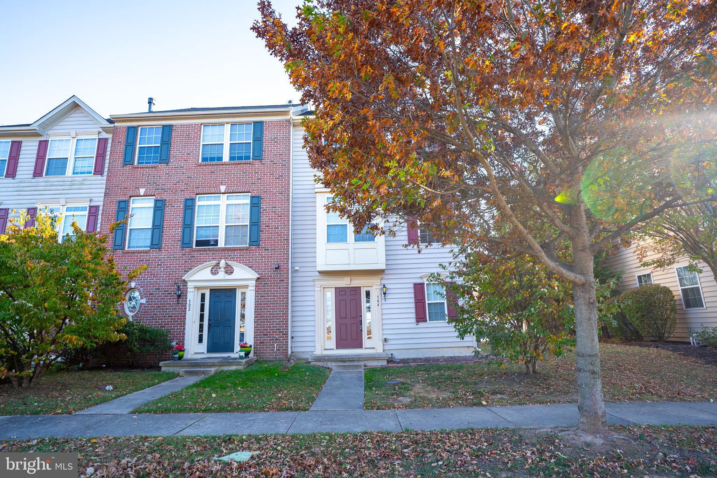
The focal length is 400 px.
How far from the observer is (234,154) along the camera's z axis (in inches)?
544

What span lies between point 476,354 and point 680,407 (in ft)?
11.3

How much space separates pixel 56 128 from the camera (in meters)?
14.6

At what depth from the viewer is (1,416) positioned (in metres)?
6.41

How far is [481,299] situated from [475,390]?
1.79 m

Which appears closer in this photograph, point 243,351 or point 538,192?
point 538,192

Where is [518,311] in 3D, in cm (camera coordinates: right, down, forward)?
(324, 146, 805)

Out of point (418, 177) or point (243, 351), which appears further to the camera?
point (243, 351)

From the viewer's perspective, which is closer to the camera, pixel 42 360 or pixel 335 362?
pixel 42 360

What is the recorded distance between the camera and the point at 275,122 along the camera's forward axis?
14.0 meters

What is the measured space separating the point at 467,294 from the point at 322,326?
5976mm

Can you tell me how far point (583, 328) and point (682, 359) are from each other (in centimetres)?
833

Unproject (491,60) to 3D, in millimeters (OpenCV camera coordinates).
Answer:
(1626, -2190, 4875)

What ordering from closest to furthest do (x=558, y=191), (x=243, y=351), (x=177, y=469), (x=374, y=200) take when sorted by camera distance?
(x=177, y=469)
(x=374, y=200)
(x=558, y=191)
(x=243, y=351)

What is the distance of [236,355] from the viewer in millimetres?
12258

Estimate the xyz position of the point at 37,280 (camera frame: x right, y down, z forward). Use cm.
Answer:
(-631, 82, 783)

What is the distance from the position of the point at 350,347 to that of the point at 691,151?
10280 millimetres

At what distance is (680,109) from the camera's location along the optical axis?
508cm

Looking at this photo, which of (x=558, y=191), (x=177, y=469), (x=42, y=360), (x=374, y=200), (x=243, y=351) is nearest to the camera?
(x=177, y=469)

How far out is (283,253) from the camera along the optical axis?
1303cm

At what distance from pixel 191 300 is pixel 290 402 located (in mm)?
6983

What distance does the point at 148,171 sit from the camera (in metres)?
13.7

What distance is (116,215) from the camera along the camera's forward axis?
43.8 ft
